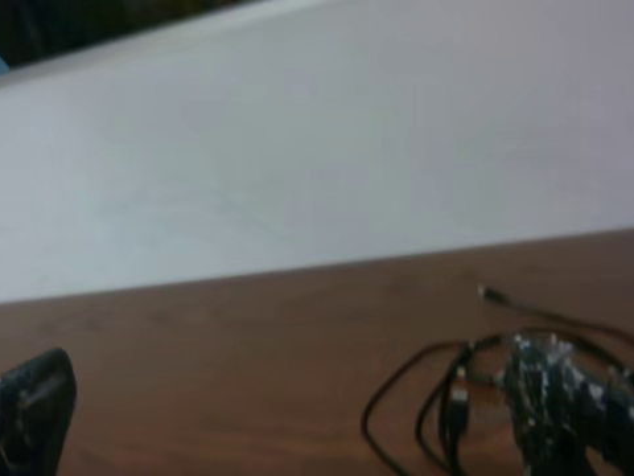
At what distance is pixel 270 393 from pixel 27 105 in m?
0.554

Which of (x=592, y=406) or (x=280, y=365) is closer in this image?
(x=592, y=406)

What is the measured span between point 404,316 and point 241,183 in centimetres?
29.1

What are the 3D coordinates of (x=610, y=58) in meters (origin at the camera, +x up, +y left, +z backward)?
(0.205, -0.334, -0.516)

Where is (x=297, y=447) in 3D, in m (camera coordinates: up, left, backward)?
(-0.169, 0.016, -0.346)

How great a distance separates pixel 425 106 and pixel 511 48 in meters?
0.112

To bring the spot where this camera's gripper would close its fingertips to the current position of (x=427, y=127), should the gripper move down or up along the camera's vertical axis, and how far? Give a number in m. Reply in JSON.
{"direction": "up", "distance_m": 0.175}

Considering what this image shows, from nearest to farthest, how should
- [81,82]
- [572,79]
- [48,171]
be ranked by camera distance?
[572,79] → [81,82] → [48,171]

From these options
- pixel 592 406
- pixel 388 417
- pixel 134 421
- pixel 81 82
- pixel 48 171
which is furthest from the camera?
pixel 48 171

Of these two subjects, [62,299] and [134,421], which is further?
[62,299]

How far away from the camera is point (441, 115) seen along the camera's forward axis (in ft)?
1.814

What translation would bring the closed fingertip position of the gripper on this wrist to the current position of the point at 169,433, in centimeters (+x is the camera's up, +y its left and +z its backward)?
(-14.4, 12.6, -28.6)

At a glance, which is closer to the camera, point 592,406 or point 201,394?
point 592,406

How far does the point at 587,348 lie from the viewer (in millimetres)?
399

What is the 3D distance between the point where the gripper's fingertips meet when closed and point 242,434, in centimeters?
31.1

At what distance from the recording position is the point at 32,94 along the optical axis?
593mm

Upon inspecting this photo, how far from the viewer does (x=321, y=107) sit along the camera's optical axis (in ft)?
1.845

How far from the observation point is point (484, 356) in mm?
412

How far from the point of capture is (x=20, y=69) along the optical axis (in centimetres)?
63.3

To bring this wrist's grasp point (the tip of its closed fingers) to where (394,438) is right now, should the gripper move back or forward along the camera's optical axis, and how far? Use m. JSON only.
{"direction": "forward", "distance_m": 0.247}

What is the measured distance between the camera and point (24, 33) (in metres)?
0.670

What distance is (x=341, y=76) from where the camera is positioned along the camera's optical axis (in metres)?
0.546

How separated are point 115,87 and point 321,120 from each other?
0.294m

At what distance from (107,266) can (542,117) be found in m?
0.667

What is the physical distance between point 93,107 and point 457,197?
20.77 inches

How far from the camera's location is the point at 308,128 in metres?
0.574

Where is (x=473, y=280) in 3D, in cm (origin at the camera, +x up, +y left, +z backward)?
(-5.2, -18.8, -53.6)
